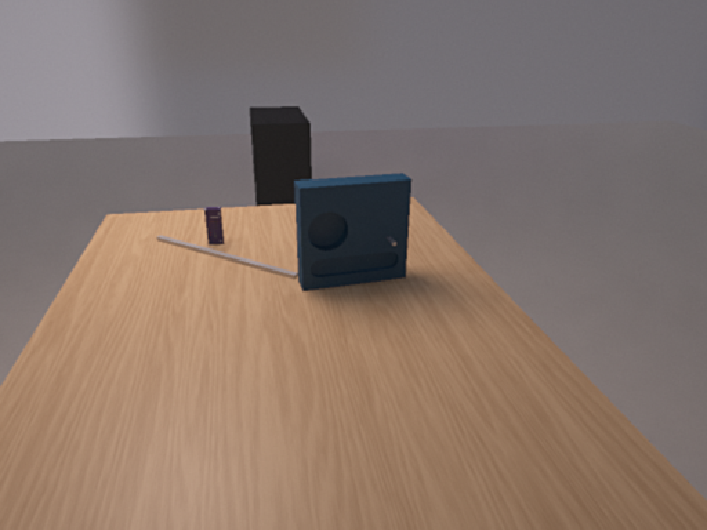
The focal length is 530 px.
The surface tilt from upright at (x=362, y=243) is 0 degrees.
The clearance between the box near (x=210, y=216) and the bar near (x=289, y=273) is 1.8 cm.
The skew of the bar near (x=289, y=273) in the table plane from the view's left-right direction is 29 degrees.
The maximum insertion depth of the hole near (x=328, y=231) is 1.7 cm.
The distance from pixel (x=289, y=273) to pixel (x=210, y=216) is 16.9 cm.
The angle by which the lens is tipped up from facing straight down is 64 degrees.
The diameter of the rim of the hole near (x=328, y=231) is 5.0 cm.
